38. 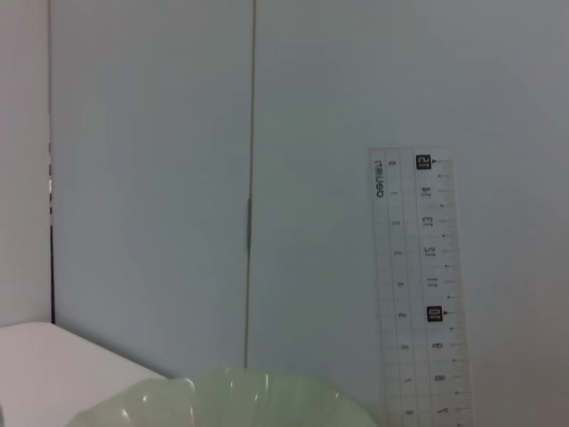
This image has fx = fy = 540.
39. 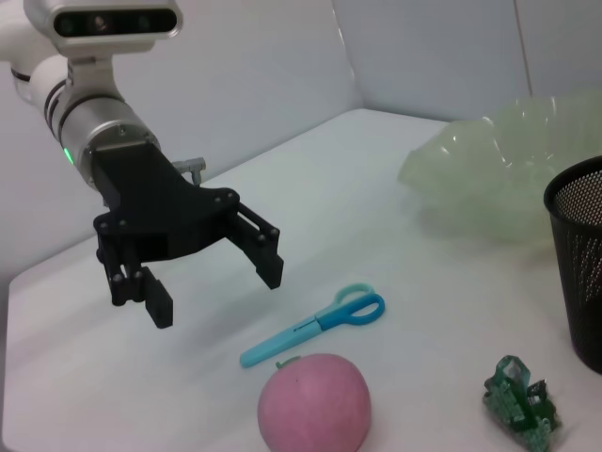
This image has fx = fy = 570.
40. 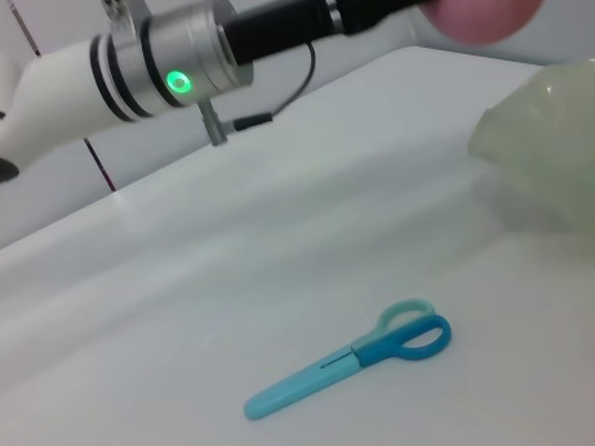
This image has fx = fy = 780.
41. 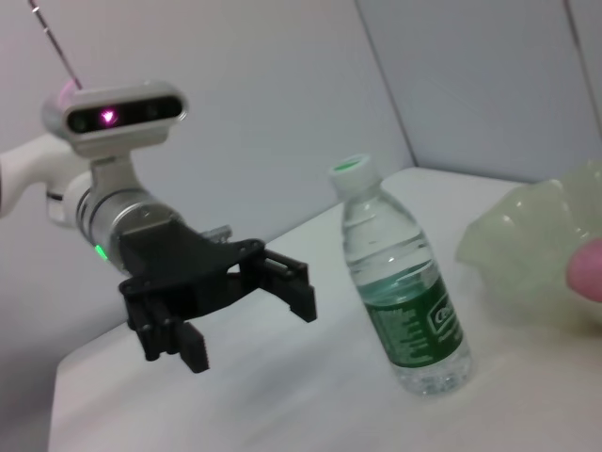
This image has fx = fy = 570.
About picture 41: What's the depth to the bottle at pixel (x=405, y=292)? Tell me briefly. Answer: About 39 centimeters from the camera.
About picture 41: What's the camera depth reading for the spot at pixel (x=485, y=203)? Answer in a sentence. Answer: That's 68 centimeters.
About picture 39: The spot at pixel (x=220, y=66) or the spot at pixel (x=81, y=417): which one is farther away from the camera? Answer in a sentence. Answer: I think the spot at pixel (x=220, y=66).
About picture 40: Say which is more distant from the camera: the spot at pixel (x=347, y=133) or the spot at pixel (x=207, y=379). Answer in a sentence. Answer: The spot at pixel (x=347, y=133) lies farther out.
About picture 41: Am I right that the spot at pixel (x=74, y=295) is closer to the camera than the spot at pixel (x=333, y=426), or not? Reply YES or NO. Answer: NO.
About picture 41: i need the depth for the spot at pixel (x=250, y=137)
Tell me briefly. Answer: Roughly 83 centimeters from the viewpoint.
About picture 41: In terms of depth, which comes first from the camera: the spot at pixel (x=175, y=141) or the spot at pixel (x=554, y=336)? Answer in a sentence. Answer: That would be the spot at pixel (x=554, y=336).
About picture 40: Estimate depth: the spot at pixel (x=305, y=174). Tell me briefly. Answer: Maybe 71 centimeters.
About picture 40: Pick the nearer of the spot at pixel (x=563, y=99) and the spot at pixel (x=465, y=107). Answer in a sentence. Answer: The spot at pixel (x=563, y=99) is nearer the lens.
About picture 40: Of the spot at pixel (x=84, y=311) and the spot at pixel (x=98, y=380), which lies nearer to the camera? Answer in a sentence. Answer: The spot at pixel (x=98, y=380) is nearer the lens.
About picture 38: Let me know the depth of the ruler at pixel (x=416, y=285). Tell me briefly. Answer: 38 centimeters from the camera.
